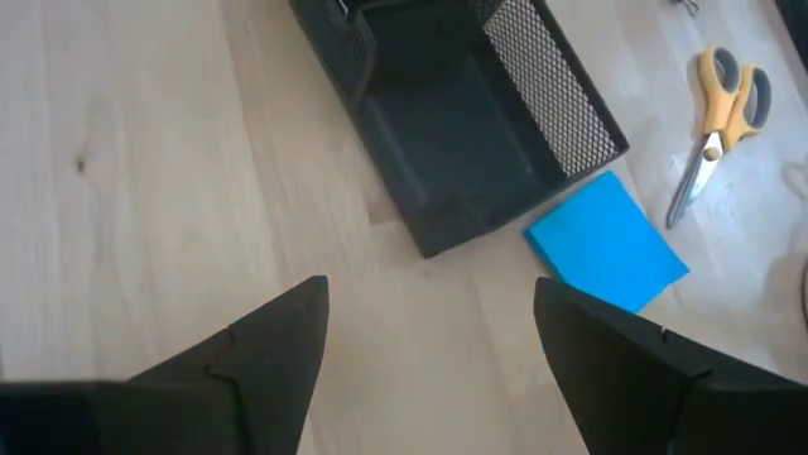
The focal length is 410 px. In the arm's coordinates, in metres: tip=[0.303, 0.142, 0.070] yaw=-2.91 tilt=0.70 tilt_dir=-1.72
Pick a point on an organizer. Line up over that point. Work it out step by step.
Organizer: pixel (456, 114)
Where the gripper would land: (368, 319)
Gap right in the picture: about 0.048 m
Gap up in the picture: about 0.115 m
Picture right, in the arm's axes = (cos(yaw), sin(yaw)) = (cos(-2.91), sin(-2.91)) = (-0.973, -0.230)
Picture up, in the arm's axes = (-sin(yaw), cos(yaw)) = (0.230, -0.973)
Move = gap right * picture right + gap up * picture up = 0.048 * (-0.973, -0.230) + 0.115 * (0.230, -0.973) = (-0.020, -0.123) m
Target = tip + move = (0.303, 0.142) + (-0.020, -0.123) = (0.283, 0.019) m
Distance to move = sqrt((-0.020)^2 + (-0.123)^2) = 0.125 m
Lined up before moving (within 0.02 m)? 0.125 >= 0.02, so no
